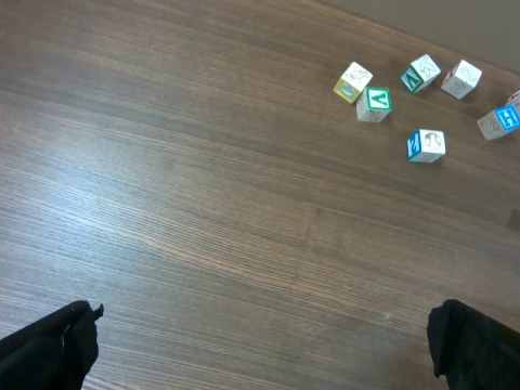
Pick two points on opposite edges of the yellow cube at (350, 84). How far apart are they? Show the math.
Actual size ≈ 4.0 cm
Edges: (342, 96), (362, 68)
Size in the image = √((362 − 342)² + (96 − 68)²) = 34 px
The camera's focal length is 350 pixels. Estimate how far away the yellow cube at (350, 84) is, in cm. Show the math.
Depth = focal length × actual size ÷ size in the image = 350 × 4.0 ÷ 34 = 41.2 cm
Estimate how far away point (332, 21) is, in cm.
48.0
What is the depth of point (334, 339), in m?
0.359
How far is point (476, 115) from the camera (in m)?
0.469
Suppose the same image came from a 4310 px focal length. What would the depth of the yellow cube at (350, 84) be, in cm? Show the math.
Depth = focal length × actual size ÷ size in the image = 4310 × 4.0 ÷ 34 = 507.1 cm
